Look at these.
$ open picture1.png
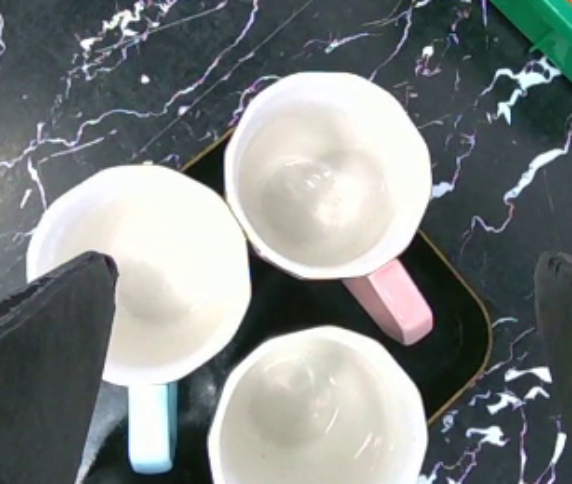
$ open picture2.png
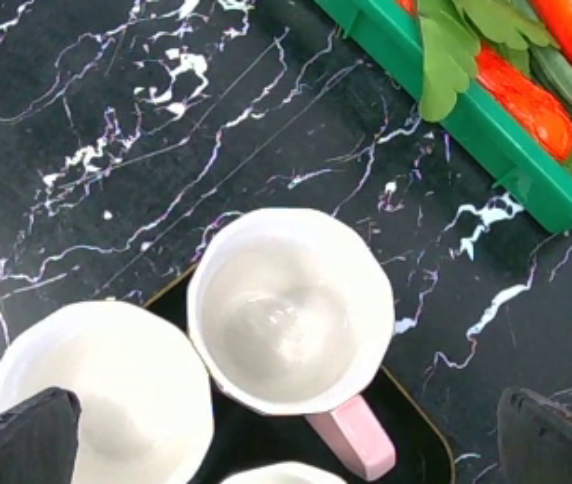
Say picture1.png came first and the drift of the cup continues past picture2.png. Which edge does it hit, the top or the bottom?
the bottom
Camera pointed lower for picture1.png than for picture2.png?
yes
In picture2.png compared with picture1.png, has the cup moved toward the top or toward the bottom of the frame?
toward the bottom
